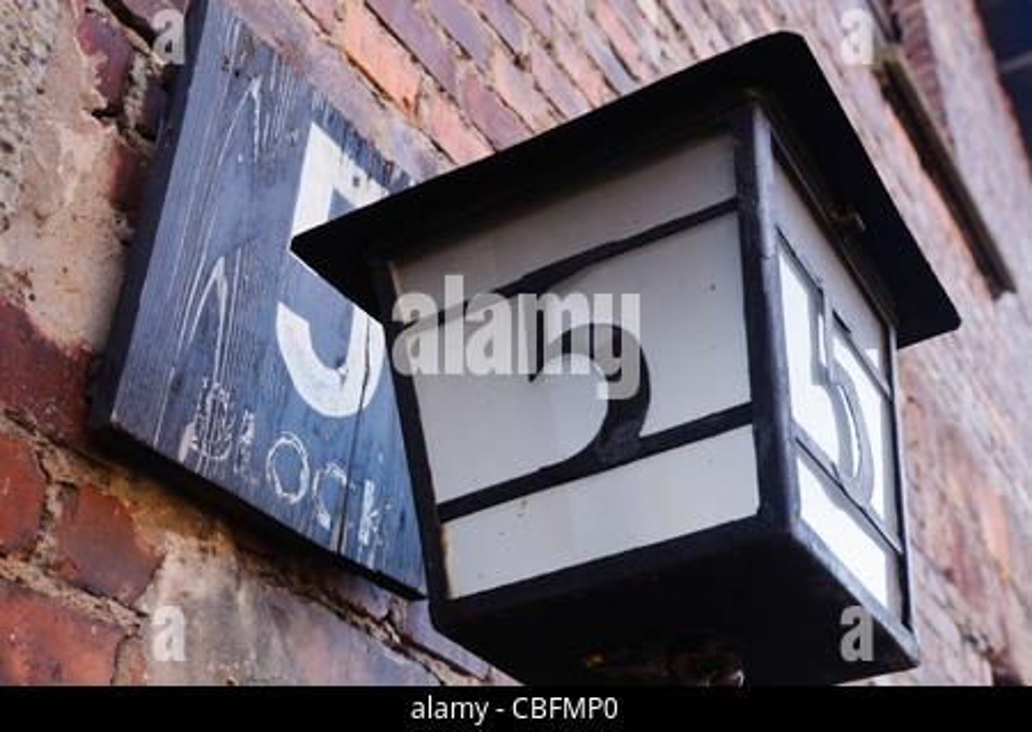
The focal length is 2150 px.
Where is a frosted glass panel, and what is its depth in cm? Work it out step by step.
Position in the image: (574, 388)
Endpoints: (427, 430), (739, 287)
Apparent size = sqrt((739 - 427)^2 + (430 - 287)^2) = 343 px
True size: about 23.0 cm
Depth = focal length * true size / apparent size = 2150 * 23.0 / 343 = 144.2 cm
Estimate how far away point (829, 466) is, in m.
1.421
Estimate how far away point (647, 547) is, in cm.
136.1
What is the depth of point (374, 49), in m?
1.908
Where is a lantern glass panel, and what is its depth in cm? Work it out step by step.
Position in the image: (569, 391)
Endpoints: (491, 588), (679, 143)
Apparent size = sqrt((679 - 491)^2 + (588 - 143)^2) = 483 px
True size: about 32.5 cm
Depth = focal length * true size / apparent size = 2150 * 32.5 / 483 = 144.7 cm
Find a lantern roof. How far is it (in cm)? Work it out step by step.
Position in the image: (645, 125)
Endpoints: (296, 239), (870, 166)
Apparent size = sqrt((870 - 296)^2 + (239 - 166)^2) = 579 px
True size: about 40.9 cm
Depth = focal length * true size / apparent size = 2150 * 40.9 / 579 = 151.9 cm
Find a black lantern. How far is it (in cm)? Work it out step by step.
Position in the image: (657, 384)
Endpoints: (634, 95), (689, 678)
Apparent size = sqrt((689 - 634)^2 + (678 - 95)^2) = 586 px
True size: about 39.5 cm
Depth = focal length * true size / apparent size = 2150 * 39.5 / 586 = 144.9 cm
